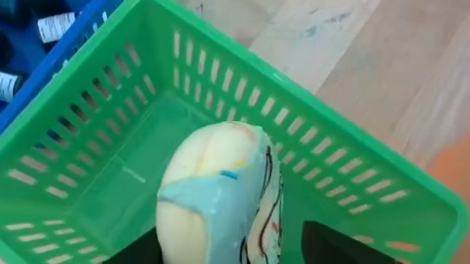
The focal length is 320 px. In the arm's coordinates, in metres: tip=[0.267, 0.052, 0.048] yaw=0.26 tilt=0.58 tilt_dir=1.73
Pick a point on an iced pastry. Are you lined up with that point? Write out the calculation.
Iced pastry: pixel (220, 227)
Going straight down, the gripper lands at: (237, 232)
Error right in the picture ≈ -0.009 m
Error up in the picture ≈ -0.001 m
Picture right, in the arm's axes = (cos(yaw), sin(yaw)) = (cos(0.26), sin(0.26)) = (0.966, 0.257)
Picture up, in the arm's axes = (-sin(yaw), cos(yaw)) = (-0.257, 0.966)
Move = error right · picture right + error up · picture up = -0.009 · (0.966, 0.257) + (-0.001) · (-0.257, 0.966) = (-0.008, -0.003) m
New position = tip + move = (0.267, 0.052) + (-0.008, -0.003) = (0.259, 0.049) m
Length of the move = √((-0.008)² + (-0.003)²) = 0.009 m
Lined up (within 0.02 m)? 0.009 < 0.02, so yes
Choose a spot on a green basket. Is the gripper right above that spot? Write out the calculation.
Green basket: pixel (65, 193)
Going straight down, the gripper lands at: (237, 232)
Error right in the picture ≈ -0.077 m
Error up in the picture ≈ 0.022 m
Picture right, in the arm's axes = (cos(yaw), sin(yaw)) = (cos(0.26), sin(0.26)) = (0.966, 0.257)
Picture up, in the arm's axes = (-sin(yaw), cos(yaw)) = (-0.257, 0.966)
Move = error right · picture right + error up · picture up = -0.077 · (0.966, 0.257) + 0.022 · (-0.257, 0.966) = (-0.080, 0.001) m
New position = tip + move = (0.267, 0.052) + (-0.080, 0.001) = (0.187, 0.053) m
Length of the move = √((-0.080)² + 0.001²) = 0.080 m
Lined up (within 0.02 m)? 0.080 ≥ 0.02, so no
